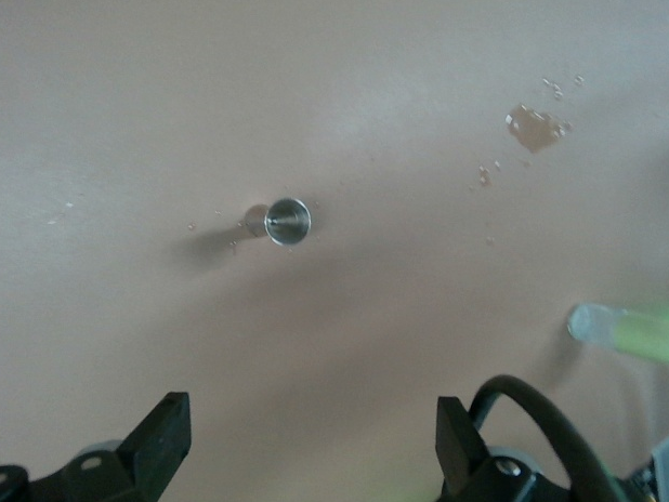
Input: How much more distant from the viewpoint is the surface at x=309, y=318 than the surface at x=95, y=358? Answer in m.
Output: With the surface at x=95, y=358 set to zero depth, the surface at x=309, y=318 sits at 0.097m.
Input: How much more distant from the viewpoint is the surface at x=506, y=41 than the surface at x=352, y=162? Answer in m.
Output: With the surface at x=352, y=162 set to zero depth, the surface at x=506, y=41 sits at 0.086m.
Input: How much more distant from the viewpoint is the surface at x=263, y=477 than the surface at x=58, y=345? Answer in m.
Output: With the surface at x=58, y=345 set to zero depth, the surface at x=263, y=477 sits at 0.104m.
